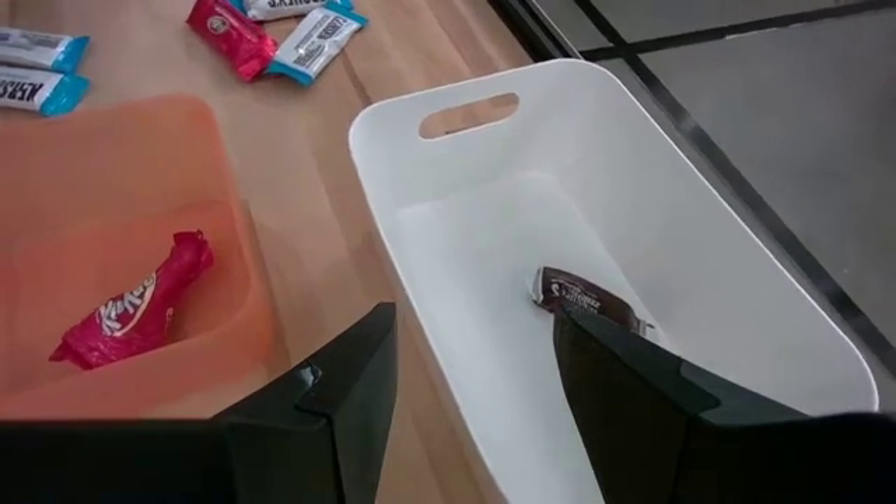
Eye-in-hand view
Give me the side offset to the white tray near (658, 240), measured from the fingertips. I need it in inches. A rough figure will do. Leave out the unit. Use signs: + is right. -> 4
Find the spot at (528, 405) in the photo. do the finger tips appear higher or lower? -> higher
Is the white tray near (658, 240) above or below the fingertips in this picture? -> above
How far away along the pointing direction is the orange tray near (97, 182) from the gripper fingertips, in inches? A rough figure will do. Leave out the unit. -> 5
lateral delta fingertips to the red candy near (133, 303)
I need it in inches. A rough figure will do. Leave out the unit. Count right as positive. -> -6
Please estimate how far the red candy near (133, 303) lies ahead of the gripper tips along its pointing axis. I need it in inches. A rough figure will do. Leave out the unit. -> 3
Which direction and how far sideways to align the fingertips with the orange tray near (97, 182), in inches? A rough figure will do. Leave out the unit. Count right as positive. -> -7
